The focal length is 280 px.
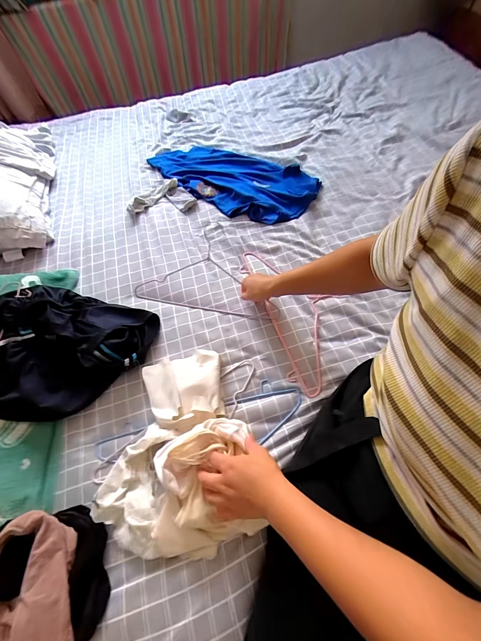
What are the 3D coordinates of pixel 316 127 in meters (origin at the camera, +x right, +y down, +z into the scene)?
(0.302, -0.763, 1.101)

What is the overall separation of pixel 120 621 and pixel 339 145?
1.386 metres

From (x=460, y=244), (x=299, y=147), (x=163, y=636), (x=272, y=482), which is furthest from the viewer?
(x=299, y=147)

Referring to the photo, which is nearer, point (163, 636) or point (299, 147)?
point (163, 636)

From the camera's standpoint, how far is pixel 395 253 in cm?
30.5

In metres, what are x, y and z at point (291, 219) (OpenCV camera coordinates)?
(0.158, -0.316, 0.871)

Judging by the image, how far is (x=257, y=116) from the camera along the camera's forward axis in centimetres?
118.9

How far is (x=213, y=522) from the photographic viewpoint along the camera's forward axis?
17.58 inches

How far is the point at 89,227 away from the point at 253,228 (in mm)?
526

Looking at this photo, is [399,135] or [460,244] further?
[399,135]

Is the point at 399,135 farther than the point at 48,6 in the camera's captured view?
No

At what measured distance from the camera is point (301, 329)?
26.58 inches

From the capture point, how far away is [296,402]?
1.976ft

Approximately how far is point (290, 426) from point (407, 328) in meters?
0.390

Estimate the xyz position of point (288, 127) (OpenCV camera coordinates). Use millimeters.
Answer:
(195, -787, 1140)

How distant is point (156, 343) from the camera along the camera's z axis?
680 mm

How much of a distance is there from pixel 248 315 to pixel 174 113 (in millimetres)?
1107

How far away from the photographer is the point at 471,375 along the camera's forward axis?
20.3 cm

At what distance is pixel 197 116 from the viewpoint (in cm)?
124.2

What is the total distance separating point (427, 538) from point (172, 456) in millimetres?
355

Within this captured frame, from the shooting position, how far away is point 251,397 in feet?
2.012

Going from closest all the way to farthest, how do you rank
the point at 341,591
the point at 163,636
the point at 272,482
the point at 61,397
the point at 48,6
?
the point at 341,591 < the point at 272,482 < the point at 163,636 < the point at 61,397 < the point at 48,6

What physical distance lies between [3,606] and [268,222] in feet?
3.163
